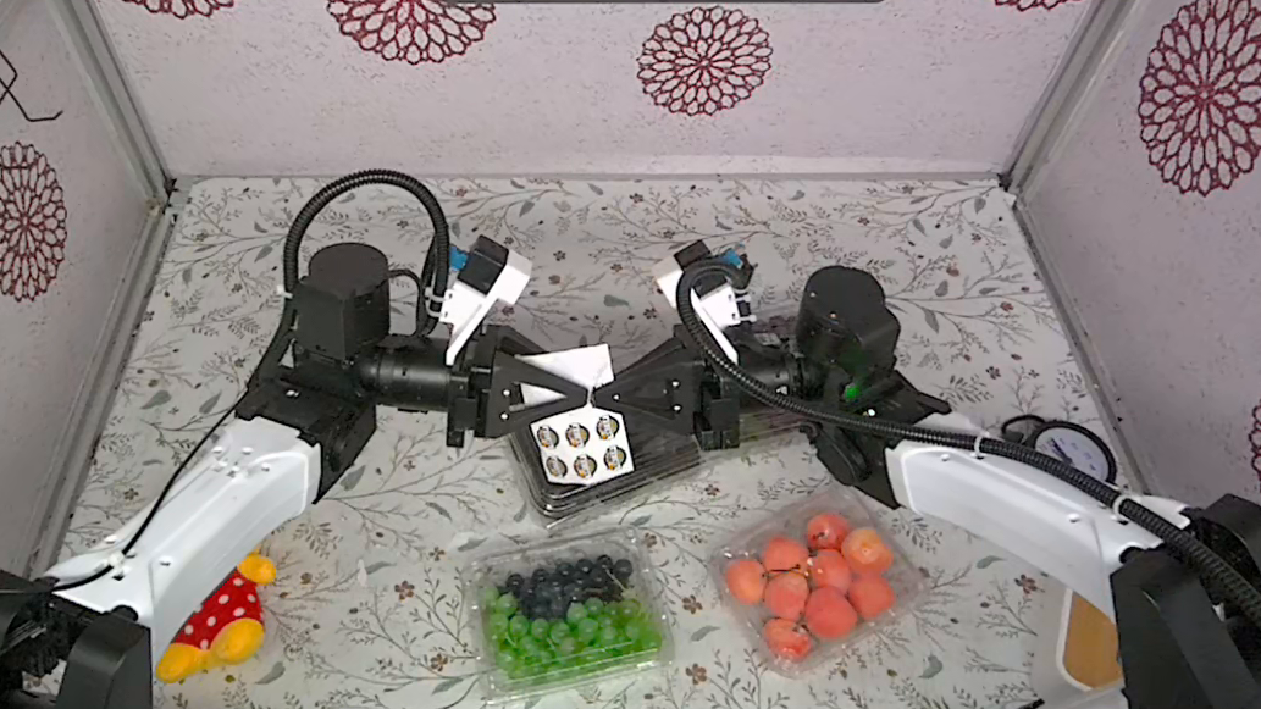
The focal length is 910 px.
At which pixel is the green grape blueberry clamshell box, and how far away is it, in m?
(560, 616), 0.824 m
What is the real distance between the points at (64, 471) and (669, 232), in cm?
77.0
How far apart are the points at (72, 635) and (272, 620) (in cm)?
44.3
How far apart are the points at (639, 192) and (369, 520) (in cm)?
56.3
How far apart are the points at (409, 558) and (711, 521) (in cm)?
30.8
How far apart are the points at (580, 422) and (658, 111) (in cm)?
61.6
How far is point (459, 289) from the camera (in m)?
0.65
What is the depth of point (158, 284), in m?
1.14
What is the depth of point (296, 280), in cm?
62.4
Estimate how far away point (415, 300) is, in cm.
66.7
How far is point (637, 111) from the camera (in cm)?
121.1
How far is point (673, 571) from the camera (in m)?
0.90
